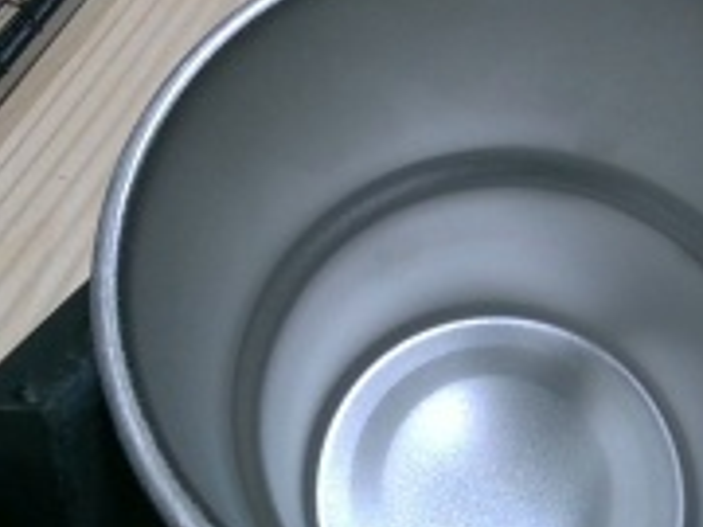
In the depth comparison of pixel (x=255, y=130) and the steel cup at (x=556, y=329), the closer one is pixel (x=255, y=130).
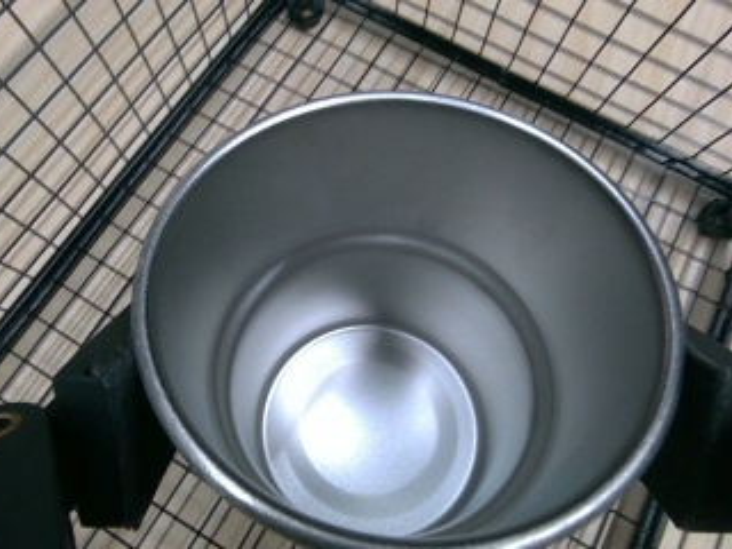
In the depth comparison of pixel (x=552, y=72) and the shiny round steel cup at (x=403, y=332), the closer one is the shiny round steel cup at (x=403, y=332).
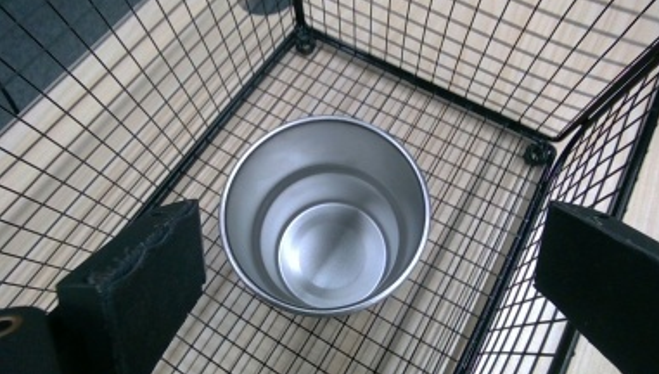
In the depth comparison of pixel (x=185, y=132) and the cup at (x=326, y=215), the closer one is the cup at (x=326, y=215).
